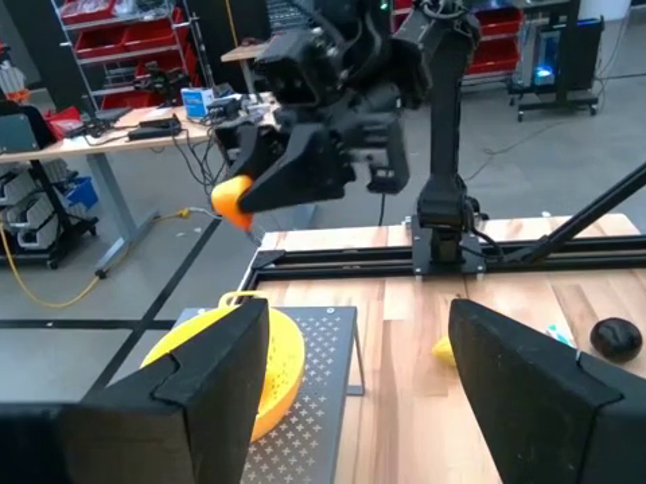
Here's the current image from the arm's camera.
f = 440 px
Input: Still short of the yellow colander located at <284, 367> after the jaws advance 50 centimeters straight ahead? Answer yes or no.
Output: no
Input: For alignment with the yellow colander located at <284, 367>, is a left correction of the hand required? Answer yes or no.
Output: yes
